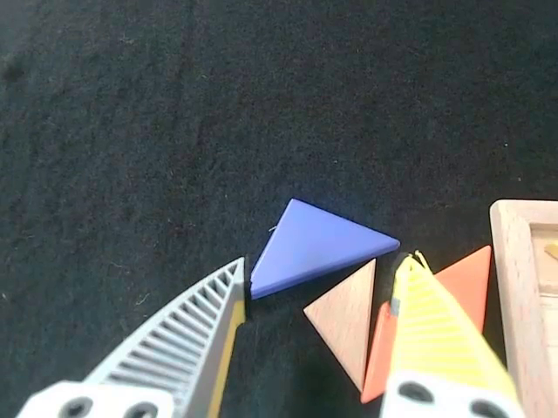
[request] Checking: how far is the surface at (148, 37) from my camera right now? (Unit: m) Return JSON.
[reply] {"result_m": 0.238}
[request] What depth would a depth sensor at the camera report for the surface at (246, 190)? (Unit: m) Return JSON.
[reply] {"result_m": 0.188}
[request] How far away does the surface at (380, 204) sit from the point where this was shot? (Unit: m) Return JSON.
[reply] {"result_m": 0.176}
